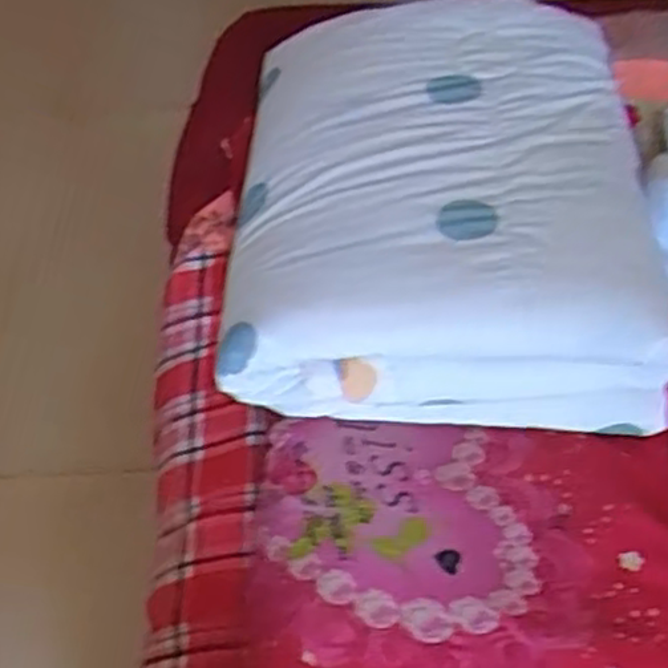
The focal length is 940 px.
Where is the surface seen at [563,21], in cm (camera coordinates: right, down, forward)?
(20.5, -27.9, 83.0)

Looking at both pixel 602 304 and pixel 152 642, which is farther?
pixel 152 642

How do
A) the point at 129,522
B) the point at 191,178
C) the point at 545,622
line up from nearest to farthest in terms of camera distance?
1. the point at 545,622
2. the point at 191,178
3. the point at 129,522

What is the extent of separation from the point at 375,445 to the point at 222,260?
294 millimetres

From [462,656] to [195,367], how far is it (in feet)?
1.22

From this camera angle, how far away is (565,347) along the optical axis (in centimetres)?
63.1

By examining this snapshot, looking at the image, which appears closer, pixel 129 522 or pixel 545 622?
pixel 545 622

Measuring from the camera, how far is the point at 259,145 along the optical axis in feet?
2.59

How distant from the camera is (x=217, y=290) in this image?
2.895ft

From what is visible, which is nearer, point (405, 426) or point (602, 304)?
point (602, 304)

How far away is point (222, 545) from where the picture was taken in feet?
2.37

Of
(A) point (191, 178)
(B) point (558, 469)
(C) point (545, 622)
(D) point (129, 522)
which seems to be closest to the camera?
(C) point (545, 622)

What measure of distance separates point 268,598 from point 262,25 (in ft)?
2.54

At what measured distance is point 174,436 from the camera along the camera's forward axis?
0.81m

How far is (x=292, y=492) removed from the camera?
2.214 ft

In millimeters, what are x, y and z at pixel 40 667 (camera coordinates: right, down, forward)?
(-443, 503, 1427)

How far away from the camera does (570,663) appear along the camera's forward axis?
23.21 inches

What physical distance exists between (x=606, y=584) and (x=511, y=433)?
0.431ft

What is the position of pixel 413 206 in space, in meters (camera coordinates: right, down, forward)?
(0.059, -0.095, 0.695)

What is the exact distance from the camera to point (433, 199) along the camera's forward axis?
0.70 metres

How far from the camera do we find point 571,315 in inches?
24.73

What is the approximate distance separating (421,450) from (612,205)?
9.29 inches

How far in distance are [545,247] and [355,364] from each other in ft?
0.53
